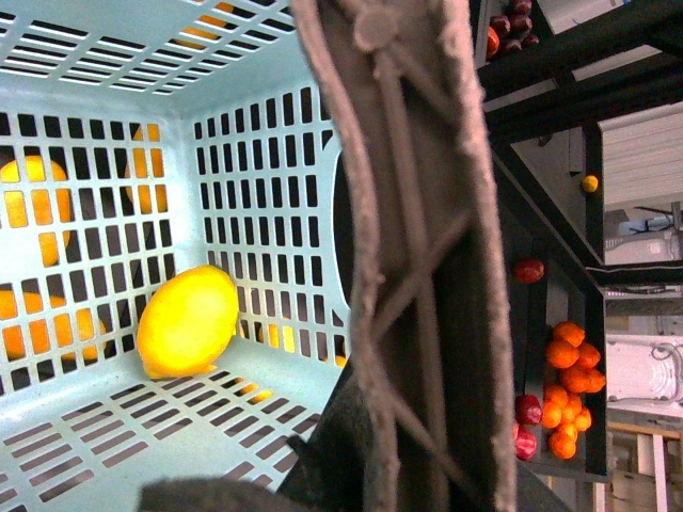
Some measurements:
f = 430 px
**Could you check if the surface at (274, 392) is closer to the camera than 200 mm? (yes/no)**
no

**Give a pixel on a lemon, and its distance along the optical axis in millimetres.**
(187, 321), 303 mm

